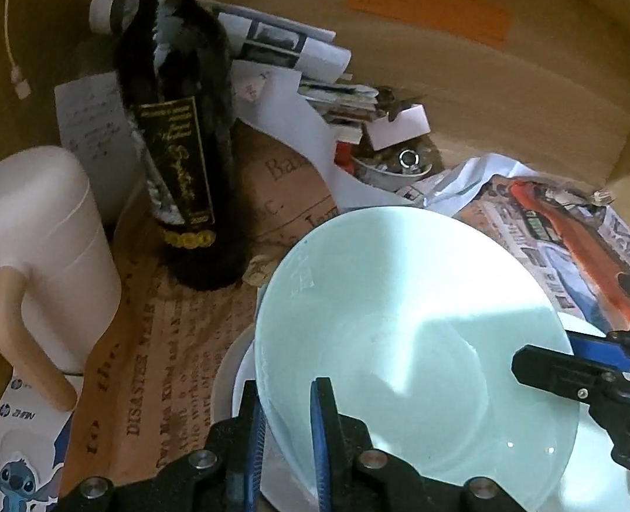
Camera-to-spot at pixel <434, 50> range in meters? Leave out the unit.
0.362
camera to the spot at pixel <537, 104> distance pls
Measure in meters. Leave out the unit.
0.390
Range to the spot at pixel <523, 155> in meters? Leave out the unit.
0.471
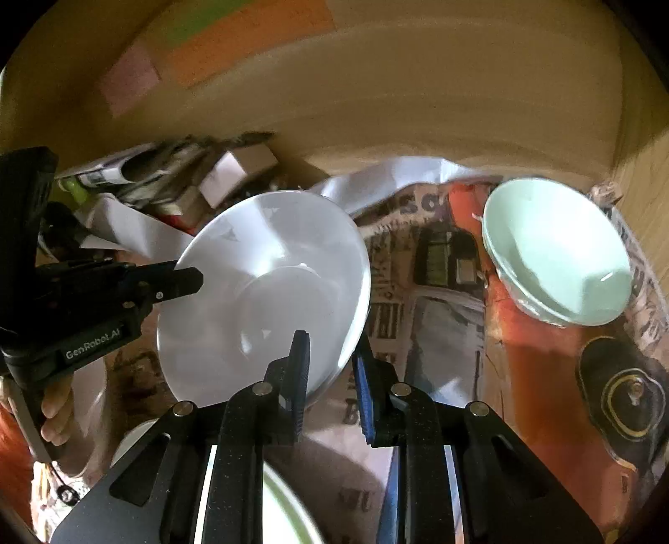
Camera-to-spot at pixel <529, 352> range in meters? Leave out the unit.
0.130
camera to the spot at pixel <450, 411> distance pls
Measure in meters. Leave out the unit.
0.070
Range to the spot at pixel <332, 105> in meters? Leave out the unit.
0.214
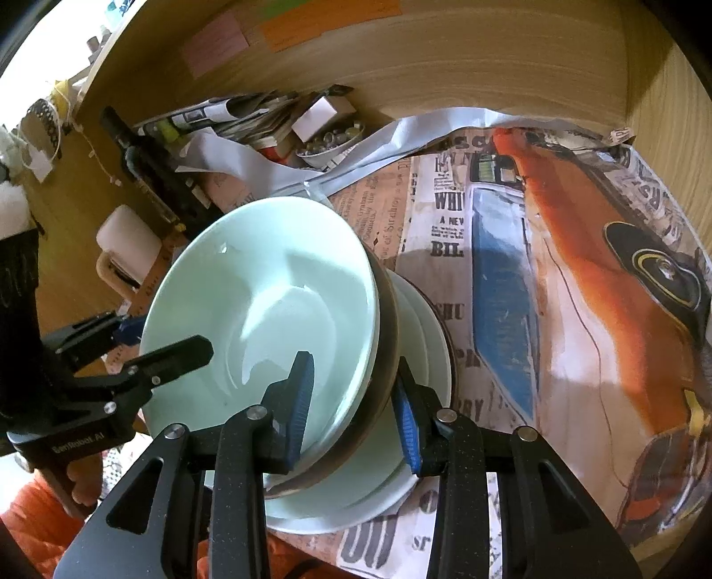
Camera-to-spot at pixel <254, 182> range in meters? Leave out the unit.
0.328
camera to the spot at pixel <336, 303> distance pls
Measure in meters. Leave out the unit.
0.149
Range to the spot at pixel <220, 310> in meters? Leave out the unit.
0.164
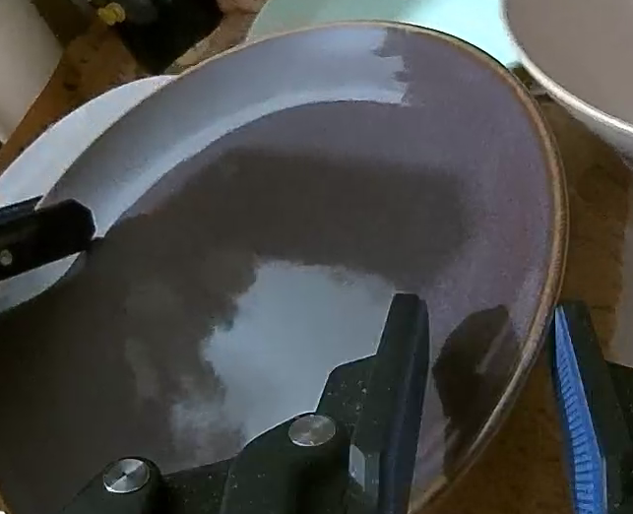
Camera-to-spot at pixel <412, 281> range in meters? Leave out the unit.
0.156
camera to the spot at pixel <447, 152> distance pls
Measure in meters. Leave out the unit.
0.163
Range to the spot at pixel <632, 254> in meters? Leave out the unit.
0.150
